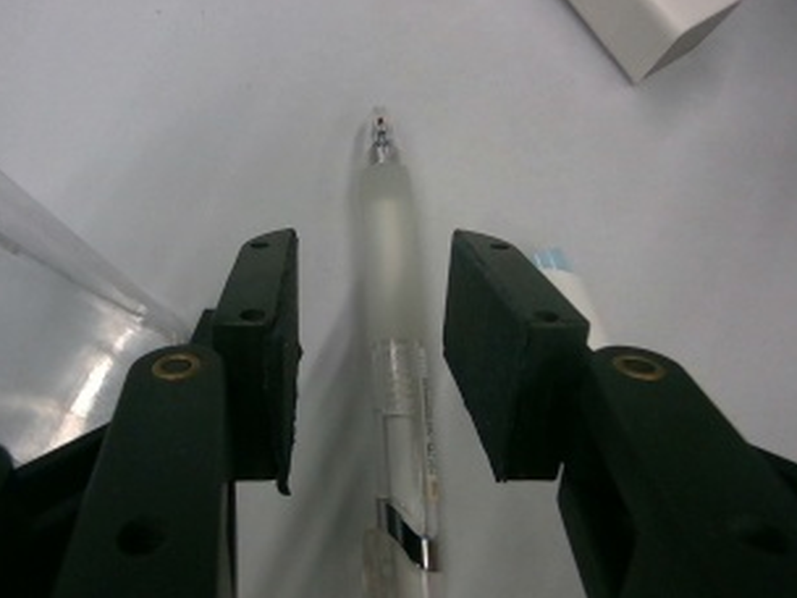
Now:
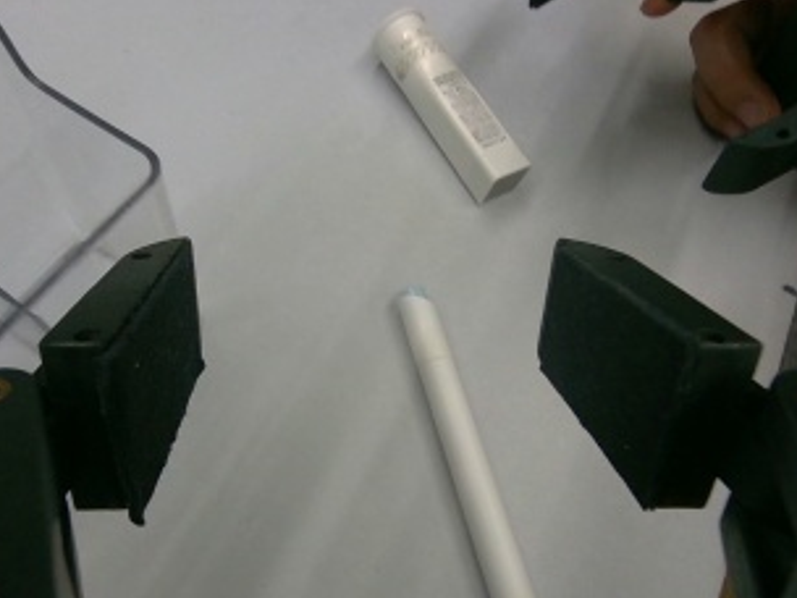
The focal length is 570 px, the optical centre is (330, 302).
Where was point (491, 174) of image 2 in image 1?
[671, 26]
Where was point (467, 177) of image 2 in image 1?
[614, 35]
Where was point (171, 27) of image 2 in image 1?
out of view
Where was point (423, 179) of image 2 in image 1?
[533, 49]
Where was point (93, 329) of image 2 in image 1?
on the gripper
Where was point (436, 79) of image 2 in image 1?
out of view
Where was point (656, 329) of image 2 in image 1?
on the gripper
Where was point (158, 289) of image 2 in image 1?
on the gripper
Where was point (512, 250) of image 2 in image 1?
[698, 157]
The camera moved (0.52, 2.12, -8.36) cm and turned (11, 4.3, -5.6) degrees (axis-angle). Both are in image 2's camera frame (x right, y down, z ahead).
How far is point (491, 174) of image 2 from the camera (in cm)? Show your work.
Same point in image 1: (671, 26)
Lens distortion: small
Without the rotation = (671, 26) rotated by (-11, -4.3, 5.6) degrees = (614, 187)
Disparity in x = 614 - 491 = 123 px
Pixels from centre = 614 - 330 = 284 px
Depth = (focal length · move right - pixels from centre · move ahead) / disparity = (570 · 0.52 - 284 · (-8.36)) / 123 = (296.4 - (-2374.24)) / 123 = 2670.64 / 123 = 21.7 cm
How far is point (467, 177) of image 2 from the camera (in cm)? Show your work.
Same point in image 1: (614, 35)
Lens distortion: small
Without the rotation = (614, 35) rotated by (-11, -4.3, 5.6) degrees = (564, 189)
Disparity in x = 564 - 467 = 97 px
Pixels from centre = 564 - 330 = 234 px
Depth = (focal length · move right - pixels from centre · move ahead) / disparity = (570 · 0.52 - 234 · (-8.36)) / 97 = (296.4 - (-1956.24)) / 97 = 2252.64 / 97 = 23.2 cm
